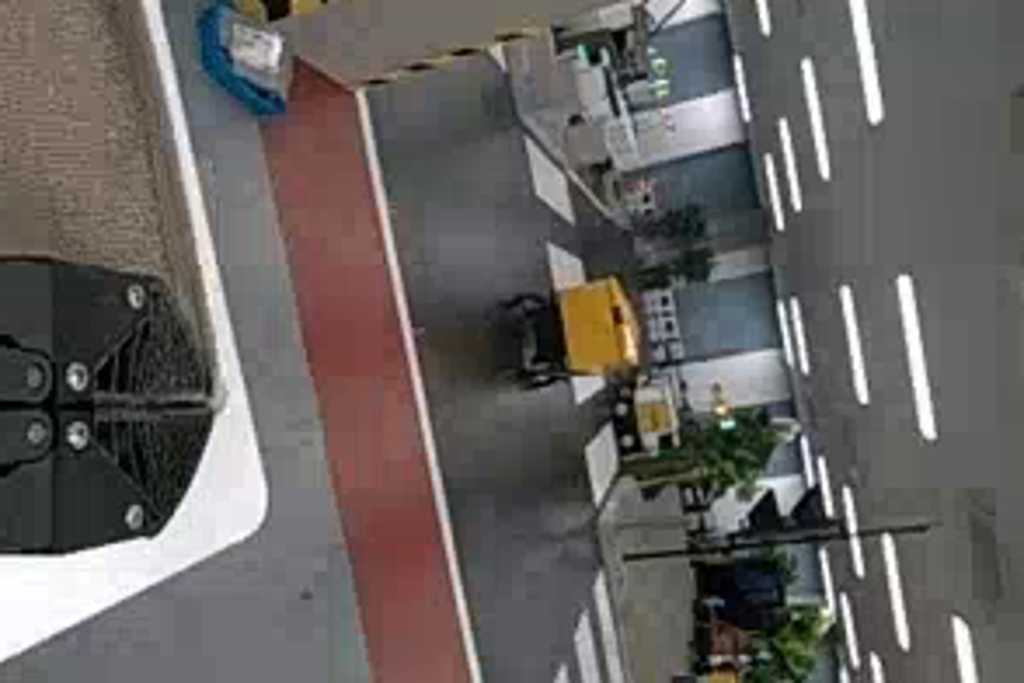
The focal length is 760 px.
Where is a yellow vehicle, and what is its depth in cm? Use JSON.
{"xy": [579, 329], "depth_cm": 482.0}
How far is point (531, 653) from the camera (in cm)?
410.9
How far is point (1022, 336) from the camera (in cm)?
386.0
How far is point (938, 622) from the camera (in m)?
6.571
